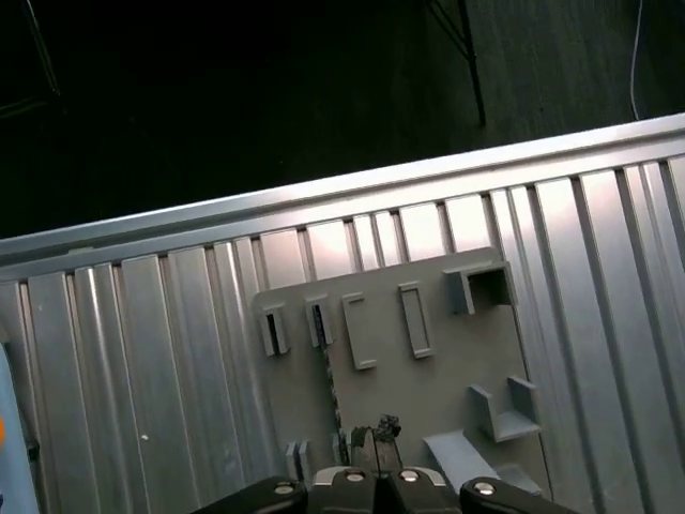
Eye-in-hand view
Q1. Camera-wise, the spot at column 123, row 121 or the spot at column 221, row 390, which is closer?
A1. The spot at column 221, row 390

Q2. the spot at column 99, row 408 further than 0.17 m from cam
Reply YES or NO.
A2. YES

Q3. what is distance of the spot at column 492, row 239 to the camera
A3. 0.361 m

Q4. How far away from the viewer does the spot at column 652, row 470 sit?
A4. 0.349 m

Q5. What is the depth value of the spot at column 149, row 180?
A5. 1.193 m

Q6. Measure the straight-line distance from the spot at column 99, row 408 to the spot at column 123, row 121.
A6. 1.095 m

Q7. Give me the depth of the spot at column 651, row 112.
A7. 1.198 m

